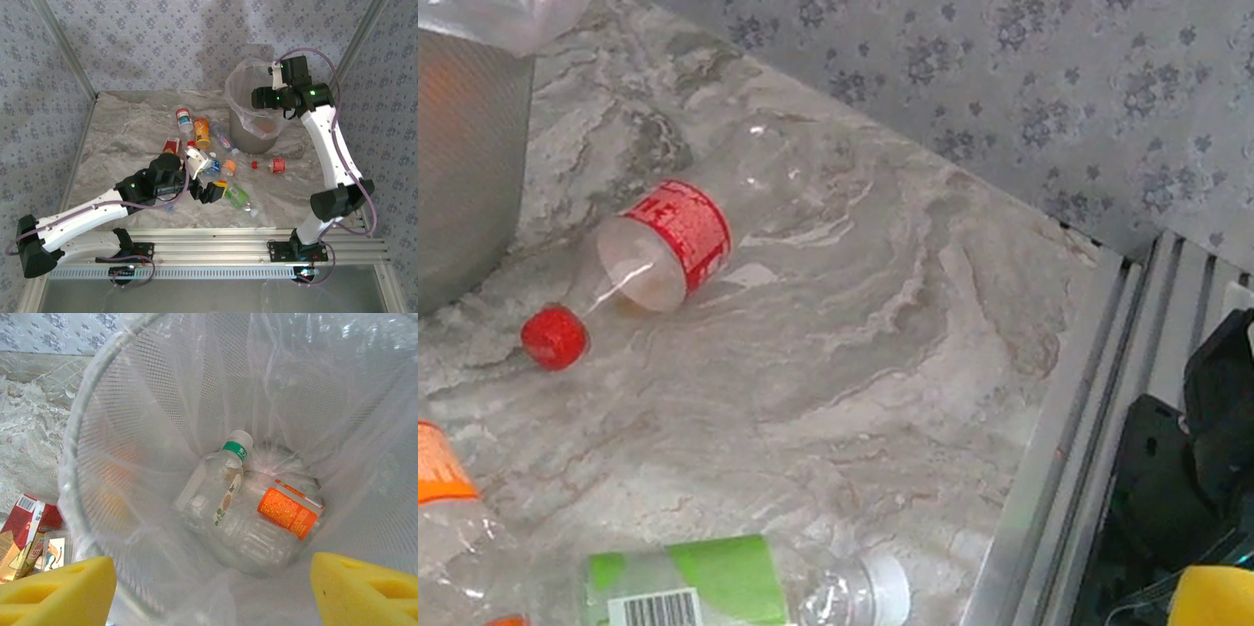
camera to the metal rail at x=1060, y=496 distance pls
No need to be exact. about 46 cm
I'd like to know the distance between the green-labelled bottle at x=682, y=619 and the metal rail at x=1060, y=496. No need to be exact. about 26 cm
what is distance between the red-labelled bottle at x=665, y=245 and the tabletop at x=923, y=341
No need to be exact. about 18 cm
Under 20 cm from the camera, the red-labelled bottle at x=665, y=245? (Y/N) N
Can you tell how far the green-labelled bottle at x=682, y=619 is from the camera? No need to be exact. about 28 cm
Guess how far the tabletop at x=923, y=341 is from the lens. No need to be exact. about 50 cm
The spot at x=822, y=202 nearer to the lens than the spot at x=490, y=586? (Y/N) N
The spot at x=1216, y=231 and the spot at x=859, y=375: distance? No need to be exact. about 38 cm
